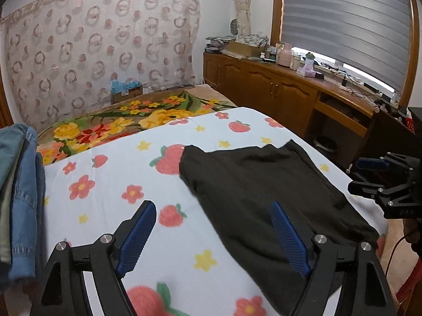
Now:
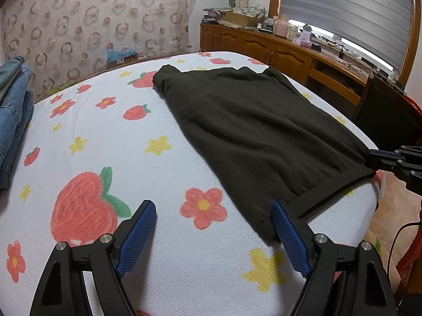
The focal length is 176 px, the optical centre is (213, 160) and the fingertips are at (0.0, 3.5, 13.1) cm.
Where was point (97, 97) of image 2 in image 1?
[120, 181]
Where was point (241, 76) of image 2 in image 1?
[266, 158]
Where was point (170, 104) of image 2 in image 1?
[204, 206]
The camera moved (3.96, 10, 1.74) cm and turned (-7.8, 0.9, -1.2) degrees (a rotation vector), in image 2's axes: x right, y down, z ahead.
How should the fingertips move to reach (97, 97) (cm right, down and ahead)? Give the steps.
Match in image 1: (120, 181)
Lens distortion: too large to triangulate
Estimated depth ≈ 22.7 cm
Right of the camera ≈ -18.8 cm
Down from the camera ≈ -10.2 cm
Offset = (right, down, depth) - fingertips = (-18.8, -10.2, 22.7) - (0.0, 3.5, 13.1) = (-18.8, -13.7, 9.6) cm
If I closed now, would that point be between the fingertips? no
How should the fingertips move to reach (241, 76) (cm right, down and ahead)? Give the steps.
Match in image 1: (266, 158)
Lens distortion: too large to triangulate
Estimated depth ≈ 25.6 cm
Right of the camera ≈ 4.6 cm
Down from the camera ≈ -13.4 cm
Offset = (right, down, depth) - fingertips = (4.6, -13.4, 25.6) - (0.0, 3.5, 13.1) = (4.6, -16.9, 12.5) cm
If I closed now, would that point be between the fingertips? no
